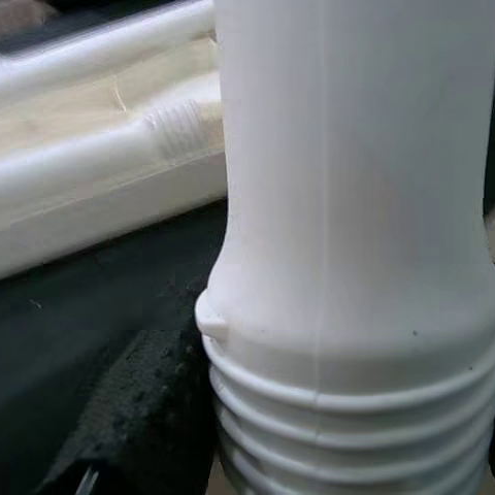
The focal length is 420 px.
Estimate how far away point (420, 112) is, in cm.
6.0
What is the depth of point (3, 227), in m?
0.23
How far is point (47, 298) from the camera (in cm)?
22.8
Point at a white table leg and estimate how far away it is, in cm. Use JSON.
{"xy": [354, 206], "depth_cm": 5.6}
